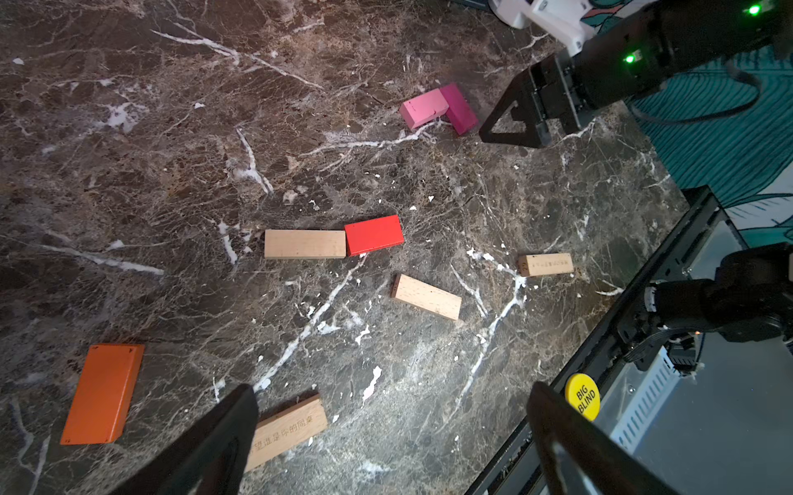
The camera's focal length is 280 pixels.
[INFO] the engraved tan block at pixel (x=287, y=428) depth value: 23 cm
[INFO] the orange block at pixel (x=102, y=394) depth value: 20 cm
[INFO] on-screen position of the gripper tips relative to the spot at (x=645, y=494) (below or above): above
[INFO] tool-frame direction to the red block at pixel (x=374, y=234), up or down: down
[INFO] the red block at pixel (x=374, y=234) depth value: 29 cm
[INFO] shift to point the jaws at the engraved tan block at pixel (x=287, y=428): 8 cm left and 15 cm down
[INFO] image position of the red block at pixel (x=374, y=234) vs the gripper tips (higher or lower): higher
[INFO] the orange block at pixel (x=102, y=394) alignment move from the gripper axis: 21 cm left and 9 cm down
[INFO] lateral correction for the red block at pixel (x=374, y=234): left
